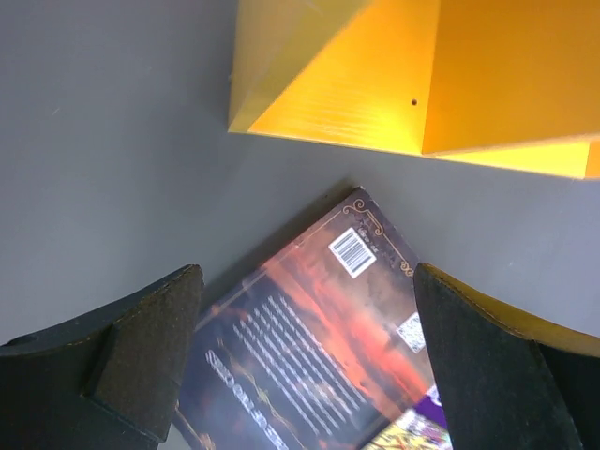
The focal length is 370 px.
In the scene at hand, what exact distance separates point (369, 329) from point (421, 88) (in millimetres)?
191

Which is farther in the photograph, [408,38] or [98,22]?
[408,38]

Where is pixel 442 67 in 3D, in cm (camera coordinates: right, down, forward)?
(10.5, -11.9, 27.5)

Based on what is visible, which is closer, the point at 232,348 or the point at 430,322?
the point at 430,322

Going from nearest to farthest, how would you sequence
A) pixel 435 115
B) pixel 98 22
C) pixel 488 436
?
pixel 488 436 < pixel 98 22 < pixel 435 115

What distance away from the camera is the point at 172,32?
24.7cm

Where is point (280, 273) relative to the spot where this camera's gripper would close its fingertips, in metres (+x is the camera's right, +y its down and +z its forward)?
(-0.018, 0.015, 0.114)

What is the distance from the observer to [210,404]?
0.823 ft

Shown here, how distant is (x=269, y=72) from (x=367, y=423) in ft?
0.79

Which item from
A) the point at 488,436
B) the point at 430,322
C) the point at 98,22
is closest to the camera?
the point at 488,436

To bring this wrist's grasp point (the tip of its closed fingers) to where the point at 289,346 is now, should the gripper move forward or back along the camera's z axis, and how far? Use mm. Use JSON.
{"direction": "forward", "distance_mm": 111}

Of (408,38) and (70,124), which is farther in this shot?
(408,38)

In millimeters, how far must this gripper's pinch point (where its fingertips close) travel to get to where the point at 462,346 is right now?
66

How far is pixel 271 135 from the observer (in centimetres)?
27.2

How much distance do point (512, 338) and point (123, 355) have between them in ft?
0.29

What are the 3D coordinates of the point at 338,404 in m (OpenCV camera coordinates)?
(0.024, 0.128, 0.260)

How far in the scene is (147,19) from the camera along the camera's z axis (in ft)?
0.80

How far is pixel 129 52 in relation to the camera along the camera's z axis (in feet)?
0.80

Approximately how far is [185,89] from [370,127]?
13.9 cm

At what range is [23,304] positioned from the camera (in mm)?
242

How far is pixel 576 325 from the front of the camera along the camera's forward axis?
0.38 meters

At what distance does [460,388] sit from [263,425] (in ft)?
0.63

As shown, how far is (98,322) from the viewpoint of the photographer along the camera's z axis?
0.09 metres

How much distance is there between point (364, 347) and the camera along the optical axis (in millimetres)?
266

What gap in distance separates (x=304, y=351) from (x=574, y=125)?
0.21m

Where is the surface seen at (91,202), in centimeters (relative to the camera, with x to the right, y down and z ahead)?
(-14.5, -1.5, 24.7)

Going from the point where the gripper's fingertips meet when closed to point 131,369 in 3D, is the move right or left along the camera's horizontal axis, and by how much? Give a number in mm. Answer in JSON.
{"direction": "left", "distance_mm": 45}
